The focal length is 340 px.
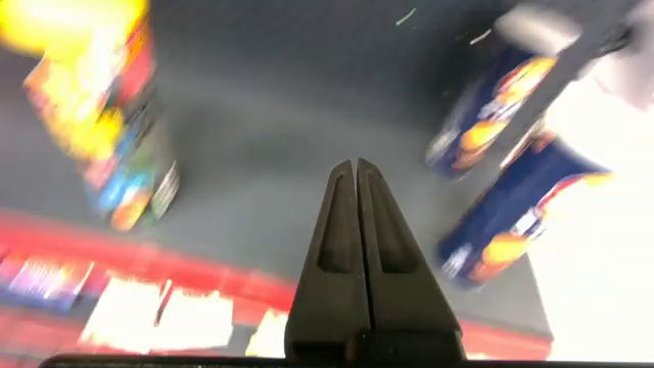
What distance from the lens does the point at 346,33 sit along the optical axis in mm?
456

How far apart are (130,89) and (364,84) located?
34.7cm

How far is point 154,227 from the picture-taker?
33.9 centimetres

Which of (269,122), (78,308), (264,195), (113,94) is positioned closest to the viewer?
(113,94)

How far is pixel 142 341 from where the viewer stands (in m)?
0.299

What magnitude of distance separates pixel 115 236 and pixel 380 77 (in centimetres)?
39.4

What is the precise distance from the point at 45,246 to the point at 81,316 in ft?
0.245

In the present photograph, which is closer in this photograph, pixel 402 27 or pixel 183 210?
pixel 183 210

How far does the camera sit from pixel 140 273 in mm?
317

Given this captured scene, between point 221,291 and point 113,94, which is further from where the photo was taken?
point 221,291

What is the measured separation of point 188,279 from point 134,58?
20.3cm

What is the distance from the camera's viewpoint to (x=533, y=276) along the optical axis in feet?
1.351

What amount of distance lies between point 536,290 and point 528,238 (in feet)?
0.497

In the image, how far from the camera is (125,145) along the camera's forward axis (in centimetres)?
25.5

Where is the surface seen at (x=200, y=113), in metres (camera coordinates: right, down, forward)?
(-0.176, -0.098, 0.465)

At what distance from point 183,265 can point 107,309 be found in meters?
0.077

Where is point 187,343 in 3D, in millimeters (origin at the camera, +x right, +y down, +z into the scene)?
(-128, 147, 305)

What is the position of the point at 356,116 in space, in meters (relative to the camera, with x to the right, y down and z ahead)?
(0.047, -0.110, 0.537)

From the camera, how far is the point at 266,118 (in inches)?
19.25

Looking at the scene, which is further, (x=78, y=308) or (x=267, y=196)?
(x=267, y=196)

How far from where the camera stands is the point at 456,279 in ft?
1.211

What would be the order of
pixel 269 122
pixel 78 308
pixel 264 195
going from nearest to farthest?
pixel 78 308
pixel 264 195
pixel 269 122

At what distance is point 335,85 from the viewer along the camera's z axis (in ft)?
1.675
